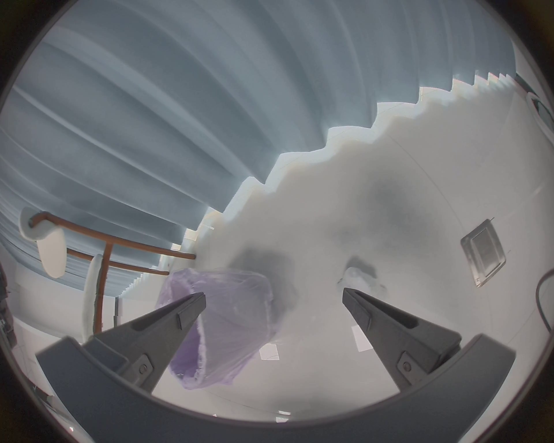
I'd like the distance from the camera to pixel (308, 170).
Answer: roughly 479 mm
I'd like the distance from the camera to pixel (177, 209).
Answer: roughly 568 mm
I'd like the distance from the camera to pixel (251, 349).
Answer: roughly 220 mm
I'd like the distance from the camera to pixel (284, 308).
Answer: roughly 368 mm
